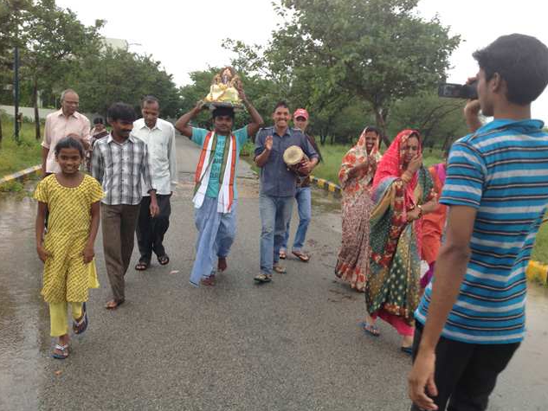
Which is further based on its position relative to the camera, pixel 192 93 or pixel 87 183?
pixel 192 93

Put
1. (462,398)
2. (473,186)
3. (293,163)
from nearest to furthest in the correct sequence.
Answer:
(473,186) < (462,398) < (293,163)

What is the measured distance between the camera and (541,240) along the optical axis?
7.53 m

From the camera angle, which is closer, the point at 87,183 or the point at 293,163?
the point at 87,183

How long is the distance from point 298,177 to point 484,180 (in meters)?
4.38

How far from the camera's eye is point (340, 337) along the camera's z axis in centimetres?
404

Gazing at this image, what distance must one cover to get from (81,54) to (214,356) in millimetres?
17760

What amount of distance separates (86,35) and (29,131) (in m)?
7.71

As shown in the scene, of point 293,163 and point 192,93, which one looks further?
point 192,93

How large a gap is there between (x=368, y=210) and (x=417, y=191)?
53.9 inches

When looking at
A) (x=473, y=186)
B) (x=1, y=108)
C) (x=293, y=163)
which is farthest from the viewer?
(x=1, y=108)

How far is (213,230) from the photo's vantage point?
199 inches

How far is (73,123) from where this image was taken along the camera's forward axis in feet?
19.6

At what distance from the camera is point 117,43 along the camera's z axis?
72288 mm

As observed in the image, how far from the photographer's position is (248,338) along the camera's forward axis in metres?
3.88

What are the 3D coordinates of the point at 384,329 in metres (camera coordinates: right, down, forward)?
(1.05, 1.18, 4.35)

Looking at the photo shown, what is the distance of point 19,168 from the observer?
11921mm

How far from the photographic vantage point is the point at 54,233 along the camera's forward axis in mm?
3473

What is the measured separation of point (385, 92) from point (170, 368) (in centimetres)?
1147

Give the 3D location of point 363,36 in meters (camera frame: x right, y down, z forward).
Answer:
(2.12, -4.01, 10.86)

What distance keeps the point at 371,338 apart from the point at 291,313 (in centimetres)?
82

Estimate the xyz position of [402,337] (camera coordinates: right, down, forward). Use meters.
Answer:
(1.17, 1.21, 4.19)

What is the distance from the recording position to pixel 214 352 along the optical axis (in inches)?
142
